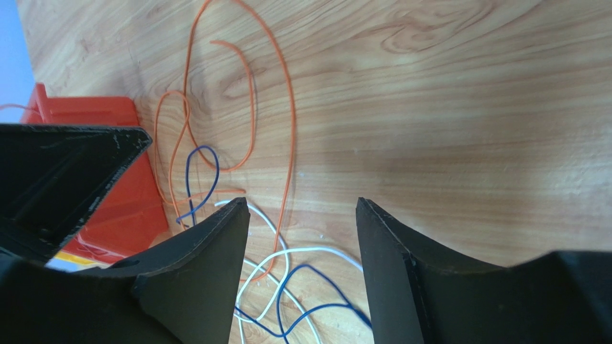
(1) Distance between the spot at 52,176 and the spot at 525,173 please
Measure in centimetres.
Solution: Approximately 21.1 centimetres.
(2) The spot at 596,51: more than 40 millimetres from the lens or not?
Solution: Yes
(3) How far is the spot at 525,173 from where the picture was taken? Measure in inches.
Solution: Maybe 4.7 inches.
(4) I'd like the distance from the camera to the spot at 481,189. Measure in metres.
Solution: It's about 0.130 metres away.
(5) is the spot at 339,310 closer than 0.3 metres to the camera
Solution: Yes
